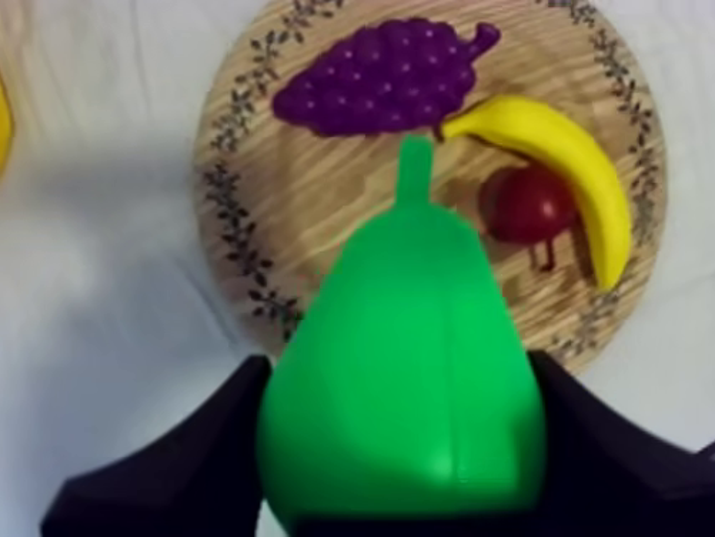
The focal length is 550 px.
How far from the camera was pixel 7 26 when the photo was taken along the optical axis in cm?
33.3

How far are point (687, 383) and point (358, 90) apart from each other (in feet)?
1.15

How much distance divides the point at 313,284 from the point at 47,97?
0.24m

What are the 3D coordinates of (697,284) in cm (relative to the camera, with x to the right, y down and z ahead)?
(27.6, 1.3, 38.8)

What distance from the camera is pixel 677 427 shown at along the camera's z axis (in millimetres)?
397

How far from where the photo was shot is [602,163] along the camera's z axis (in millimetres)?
334

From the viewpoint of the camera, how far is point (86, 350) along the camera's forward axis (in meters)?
0.35

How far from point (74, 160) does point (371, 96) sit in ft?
0.69

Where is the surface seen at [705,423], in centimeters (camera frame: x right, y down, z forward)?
(30.4, 13.6, 40.0)

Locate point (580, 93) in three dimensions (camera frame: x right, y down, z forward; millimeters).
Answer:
(160, -128, 363)

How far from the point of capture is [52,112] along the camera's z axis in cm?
34.1

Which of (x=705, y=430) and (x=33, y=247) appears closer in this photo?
(x=33, y=247)

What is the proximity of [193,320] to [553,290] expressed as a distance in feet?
0.82

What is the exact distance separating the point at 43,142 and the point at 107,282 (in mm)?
113

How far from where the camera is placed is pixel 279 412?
4.15 inches

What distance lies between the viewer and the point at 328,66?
12.26 inches

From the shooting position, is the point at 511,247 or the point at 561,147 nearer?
the point at 561,147

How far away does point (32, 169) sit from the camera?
34.2 cm

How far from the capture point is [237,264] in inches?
13.74

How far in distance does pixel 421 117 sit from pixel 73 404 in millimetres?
311
